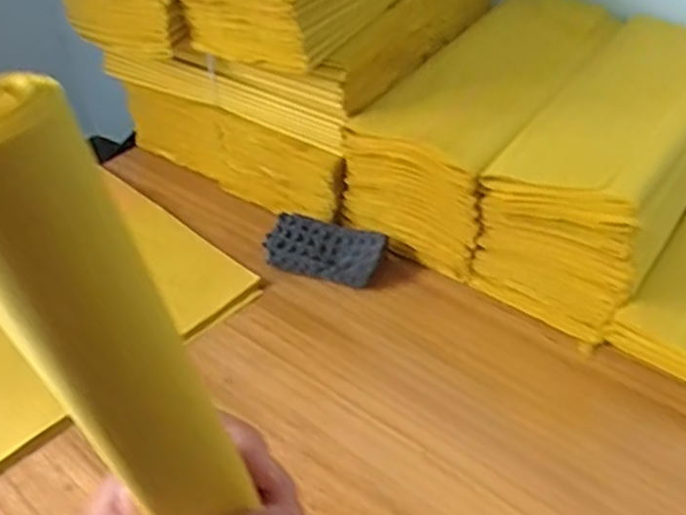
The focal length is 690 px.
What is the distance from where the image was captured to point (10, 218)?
0.540 feet

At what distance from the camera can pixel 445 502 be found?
1.518 feet

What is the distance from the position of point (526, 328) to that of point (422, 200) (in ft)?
0.446

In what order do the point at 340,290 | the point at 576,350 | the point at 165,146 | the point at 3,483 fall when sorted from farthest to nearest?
1. the point at 165,146
2. the point at 340,290
3. the point at 576,350
4. the point at 3,483

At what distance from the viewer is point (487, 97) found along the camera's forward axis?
595 mm

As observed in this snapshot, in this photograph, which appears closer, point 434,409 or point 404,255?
point 434,409

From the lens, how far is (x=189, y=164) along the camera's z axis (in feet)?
2.460

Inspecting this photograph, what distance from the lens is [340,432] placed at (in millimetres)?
503

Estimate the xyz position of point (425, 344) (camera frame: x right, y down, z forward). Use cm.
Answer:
(6.6, 6.9, 55.4)

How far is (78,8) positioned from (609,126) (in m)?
0.492

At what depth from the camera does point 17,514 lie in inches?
18.42

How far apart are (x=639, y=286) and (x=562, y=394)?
0.103m

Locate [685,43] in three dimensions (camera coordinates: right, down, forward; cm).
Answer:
(31.5, -19.7, 63.0)

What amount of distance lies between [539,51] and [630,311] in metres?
0.272

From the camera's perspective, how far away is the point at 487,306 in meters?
0.585

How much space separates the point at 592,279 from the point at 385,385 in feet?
0.577

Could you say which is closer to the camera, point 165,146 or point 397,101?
point 397,101

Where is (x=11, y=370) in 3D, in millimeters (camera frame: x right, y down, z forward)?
(-246, 84, 520)

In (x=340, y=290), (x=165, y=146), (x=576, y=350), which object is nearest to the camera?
(x=576, y=350)

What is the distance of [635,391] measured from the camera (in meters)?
0.518

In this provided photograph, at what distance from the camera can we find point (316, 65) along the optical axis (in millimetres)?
557

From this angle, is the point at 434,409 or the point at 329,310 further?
the point at 329,310

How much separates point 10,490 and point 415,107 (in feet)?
1.373
